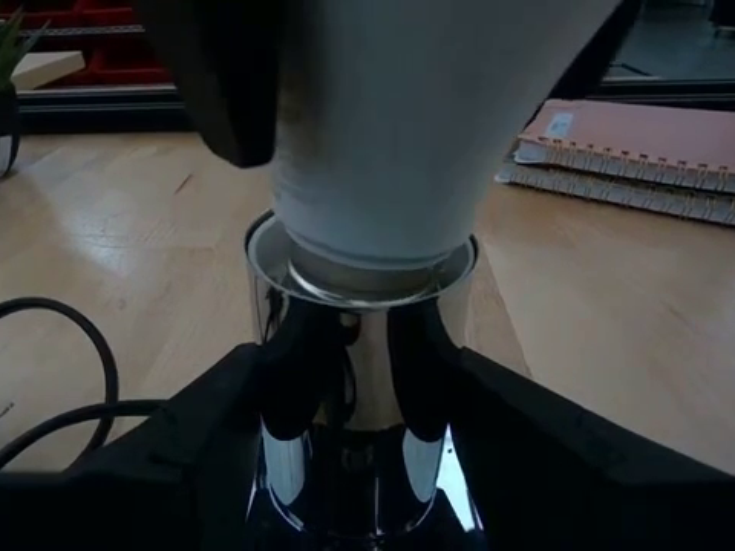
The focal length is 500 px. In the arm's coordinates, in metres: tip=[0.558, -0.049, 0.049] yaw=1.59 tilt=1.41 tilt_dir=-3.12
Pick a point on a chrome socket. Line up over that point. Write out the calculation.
Chrome socket: at (359, 401)
Where the gripper would land: (348, 491)
Error right in the image ≈ -0.001 m
Error up in the image ≈ -0.020 m (measured in the arm's xy plane; from this camera angle, the point appears above the landing spot)
Image right, in the arm's axes = (cos(yaw), sin(yaw)) = (cos(1.59), sin(1.59)) = (-0.019, 1.000)
Image up, in the arm's axes = (-sin(yaw), cos(yaw)) = (-1.000, -0.019)
Move = error right × image right + error up × image up = -0.001 × (-0.019, 1.000) + (-0.020) × (-1.000, -0.019) = (0.020, -0.001) m
Goal = tip + move = (0.558, -0.049) + (0.020, -0.001) = (0.578, -0.050) m
Distance to move = √(0.020² + (-0.001)²) = 0.02002 m
Lined up to begin with (within 0.02 m)? 0.02002 ≥ 0.02, so no
